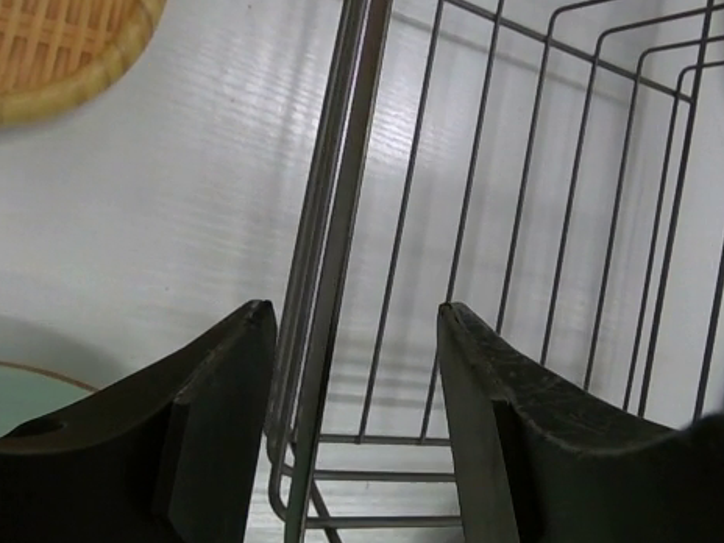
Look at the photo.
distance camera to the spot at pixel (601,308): 33 cm.
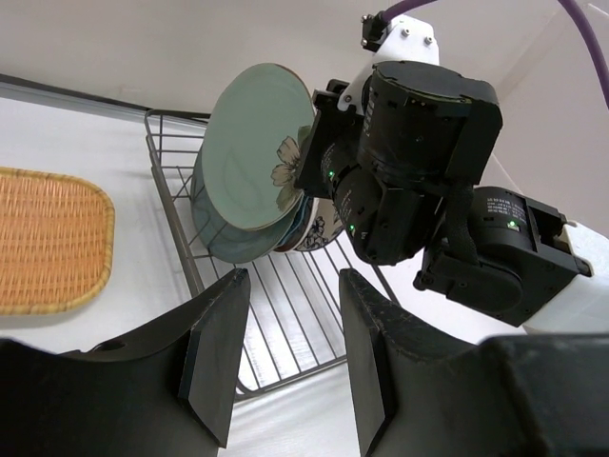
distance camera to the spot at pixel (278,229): 44 cm.
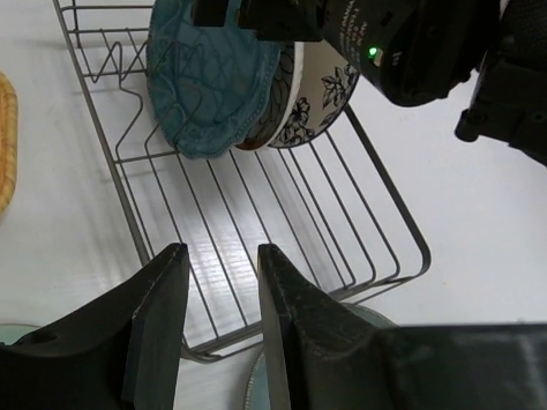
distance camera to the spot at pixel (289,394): 7 cm.
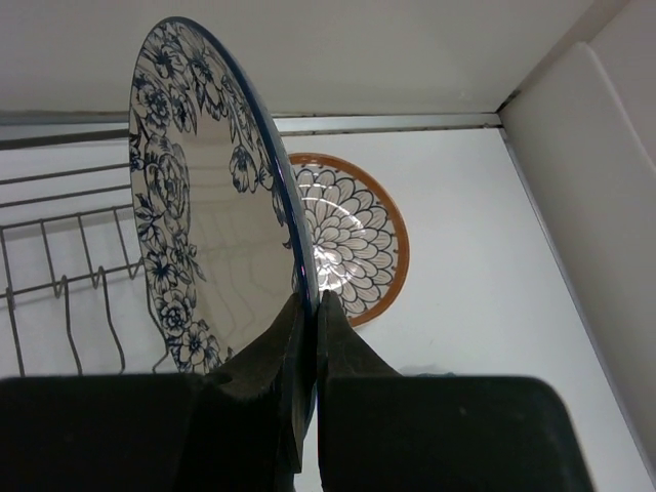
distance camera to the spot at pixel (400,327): 46 cm.
